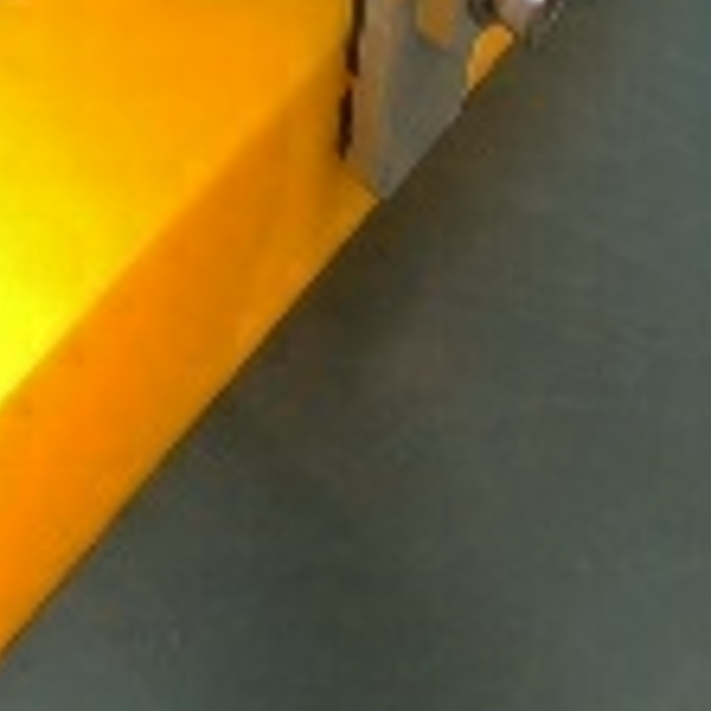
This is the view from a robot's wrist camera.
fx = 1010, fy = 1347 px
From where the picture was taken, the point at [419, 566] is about 13.4 centimetres away.
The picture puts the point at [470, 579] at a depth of 13.4 centimetres.
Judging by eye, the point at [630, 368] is 15.0 centimetres from the camera.
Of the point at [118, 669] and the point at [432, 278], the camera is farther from the point at [432, 278].
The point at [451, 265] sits 15.5 centimetres from the camera.
